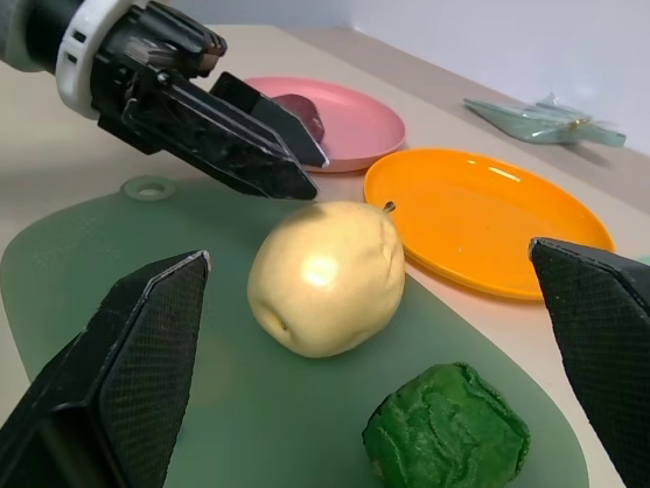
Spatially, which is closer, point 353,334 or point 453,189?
point 353,334

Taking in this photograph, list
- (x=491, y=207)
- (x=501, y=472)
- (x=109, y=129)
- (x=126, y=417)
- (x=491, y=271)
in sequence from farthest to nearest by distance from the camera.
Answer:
(x=491, y=207)
(x=491, y=271)
(x=109, y=129)
(x=501, y=472)
(x=126, y=417)

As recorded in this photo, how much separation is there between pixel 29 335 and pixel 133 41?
0.475 feet

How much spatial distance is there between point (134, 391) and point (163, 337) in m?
0.01

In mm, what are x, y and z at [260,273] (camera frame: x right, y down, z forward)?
(-29, 13, 210)

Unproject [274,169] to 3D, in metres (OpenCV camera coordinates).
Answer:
(-0.019, -0.029, 0.179)

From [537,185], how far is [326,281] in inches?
11.84

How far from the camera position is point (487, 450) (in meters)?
0.16

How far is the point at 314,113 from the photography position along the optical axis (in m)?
0.42

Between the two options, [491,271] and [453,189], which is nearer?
[491,271]

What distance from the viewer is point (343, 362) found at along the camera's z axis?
0.775 ft

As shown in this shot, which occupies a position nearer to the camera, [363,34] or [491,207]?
[491,207]

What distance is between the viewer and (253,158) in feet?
0.57

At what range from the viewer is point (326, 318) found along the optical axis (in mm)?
201

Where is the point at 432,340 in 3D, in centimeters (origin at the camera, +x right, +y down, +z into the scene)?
(6.0, 5.4, 25.9)

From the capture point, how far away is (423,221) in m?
0.36

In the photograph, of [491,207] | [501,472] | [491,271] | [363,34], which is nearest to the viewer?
[501,472]

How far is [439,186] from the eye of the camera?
0.41 meters

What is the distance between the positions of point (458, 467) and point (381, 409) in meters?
0.03

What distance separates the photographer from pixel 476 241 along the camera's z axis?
350 millimetres

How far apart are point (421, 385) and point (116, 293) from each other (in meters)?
0.13

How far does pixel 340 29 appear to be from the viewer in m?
0.90
